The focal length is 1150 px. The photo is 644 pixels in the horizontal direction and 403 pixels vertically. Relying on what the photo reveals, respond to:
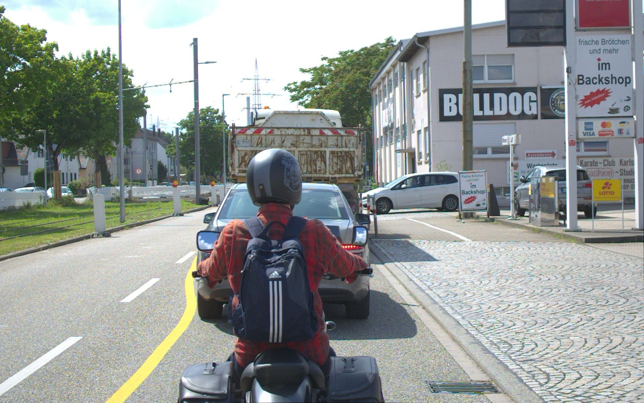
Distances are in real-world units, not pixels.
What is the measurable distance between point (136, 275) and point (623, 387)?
35.1ft

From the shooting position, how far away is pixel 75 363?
374 inches

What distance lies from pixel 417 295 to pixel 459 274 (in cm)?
260

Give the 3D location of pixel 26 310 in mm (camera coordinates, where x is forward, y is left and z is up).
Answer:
(13513, 3451, -1320)

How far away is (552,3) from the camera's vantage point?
25.4 meters

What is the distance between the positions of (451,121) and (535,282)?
34207mm

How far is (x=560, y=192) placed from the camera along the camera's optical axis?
31.7m

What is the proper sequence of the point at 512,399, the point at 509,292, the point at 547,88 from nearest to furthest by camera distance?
the point at 512,399 < the point at 509,292 < the point at 547,88

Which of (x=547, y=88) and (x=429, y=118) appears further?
(x=429, y=118)

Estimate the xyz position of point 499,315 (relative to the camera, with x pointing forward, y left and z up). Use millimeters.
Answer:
(12489, -1958, -1268)

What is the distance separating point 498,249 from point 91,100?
54306 mm

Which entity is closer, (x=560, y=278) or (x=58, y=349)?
(x=58, y=349)

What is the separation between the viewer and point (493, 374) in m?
9.06

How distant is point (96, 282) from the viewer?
17.0m

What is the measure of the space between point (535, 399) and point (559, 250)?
14061mm

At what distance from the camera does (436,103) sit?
5147 cm

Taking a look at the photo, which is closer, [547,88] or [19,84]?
[547,88]

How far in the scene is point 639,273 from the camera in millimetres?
16501

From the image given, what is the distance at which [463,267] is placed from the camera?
18.9 meters

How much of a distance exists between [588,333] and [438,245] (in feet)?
43.9

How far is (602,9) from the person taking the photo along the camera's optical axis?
25.4 meters

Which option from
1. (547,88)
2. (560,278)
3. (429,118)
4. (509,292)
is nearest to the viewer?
(509,292)

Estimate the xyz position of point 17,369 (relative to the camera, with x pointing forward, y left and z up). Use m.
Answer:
(9.29, 2.44, -1.38)
